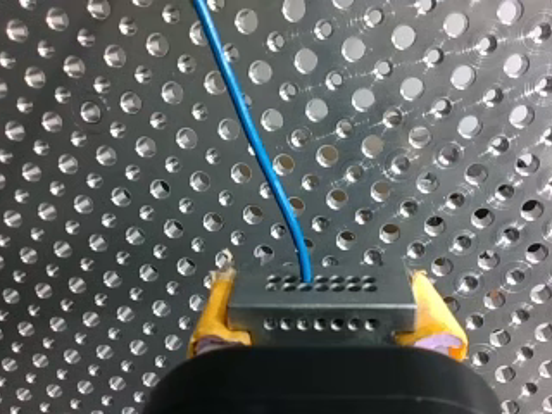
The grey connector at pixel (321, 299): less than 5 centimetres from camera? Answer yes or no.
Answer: no
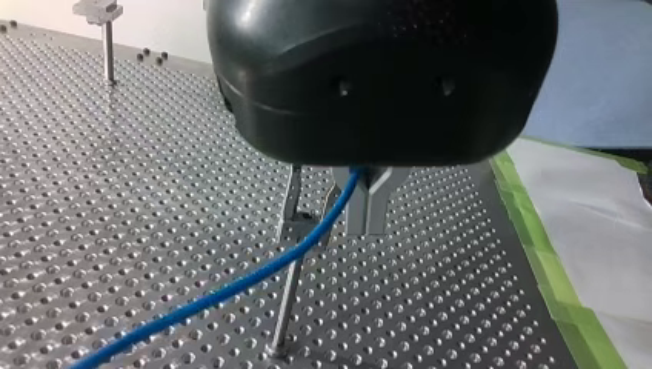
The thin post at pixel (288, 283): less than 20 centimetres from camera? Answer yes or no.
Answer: no
